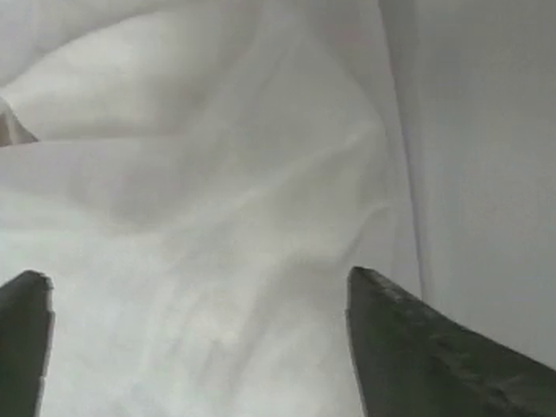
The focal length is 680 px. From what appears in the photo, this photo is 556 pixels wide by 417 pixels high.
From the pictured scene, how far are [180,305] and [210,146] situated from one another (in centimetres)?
6.2

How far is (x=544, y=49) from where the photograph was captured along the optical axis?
0.472 feet

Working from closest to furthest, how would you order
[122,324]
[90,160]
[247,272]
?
1. [247,272]
2. [90,160]
3. [122,324]

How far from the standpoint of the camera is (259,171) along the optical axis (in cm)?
19.6

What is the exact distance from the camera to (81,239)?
25.0cm

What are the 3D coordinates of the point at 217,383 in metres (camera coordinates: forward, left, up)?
(0.235, 0.022, -0.061)

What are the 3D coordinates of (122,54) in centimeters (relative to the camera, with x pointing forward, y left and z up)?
(20.8, 4.9, 4.8)

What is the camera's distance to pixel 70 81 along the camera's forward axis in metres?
0.218

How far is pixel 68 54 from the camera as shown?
21.4 centimetres

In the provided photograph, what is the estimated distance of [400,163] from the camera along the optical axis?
0.170 m

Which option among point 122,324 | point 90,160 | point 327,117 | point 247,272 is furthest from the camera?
point 122,324

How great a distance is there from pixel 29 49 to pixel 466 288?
171mm

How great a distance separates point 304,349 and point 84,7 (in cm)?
13.0

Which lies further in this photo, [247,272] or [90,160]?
[90,160]

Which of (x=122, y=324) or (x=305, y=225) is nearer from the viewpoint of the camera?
(x=305, y=225)

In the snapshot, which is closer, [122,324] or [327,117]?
[327,117]

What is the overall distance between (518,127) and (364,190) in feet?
0.137

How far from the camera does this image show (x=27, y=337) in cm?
12.1

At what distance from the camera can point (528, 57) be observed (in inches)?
5.74

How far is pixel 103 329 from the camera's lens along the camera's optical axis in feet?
0.875

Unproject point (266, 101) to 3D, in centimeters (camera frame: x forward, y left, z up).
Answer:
(18.7, 0.4, 2.9)

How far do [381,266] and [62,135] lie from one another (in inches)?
4.84
